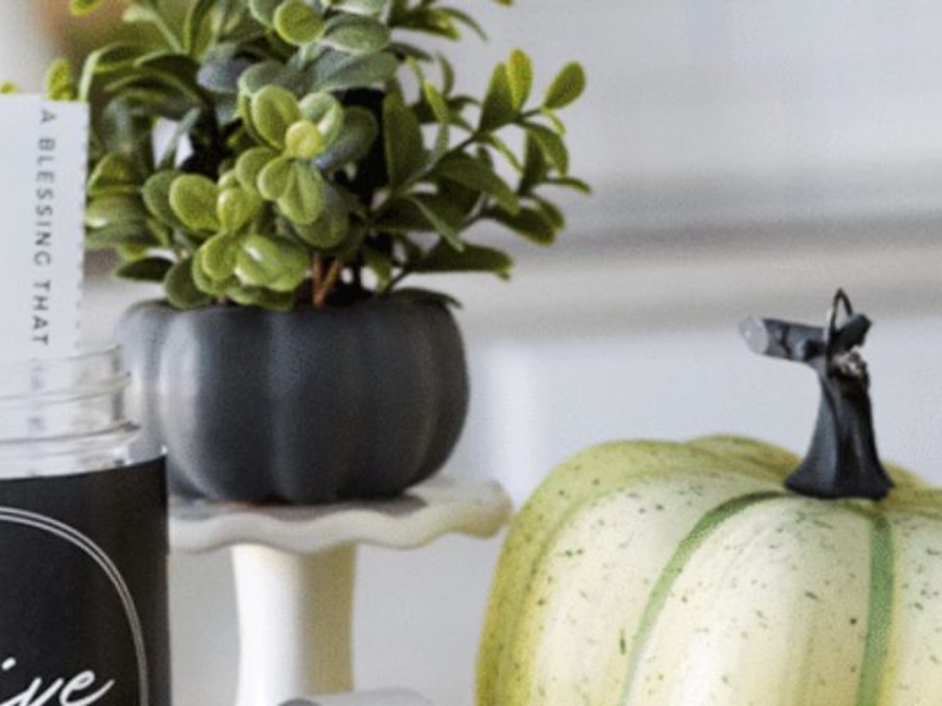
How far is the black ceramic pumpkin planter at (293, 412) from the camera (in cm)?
88.9
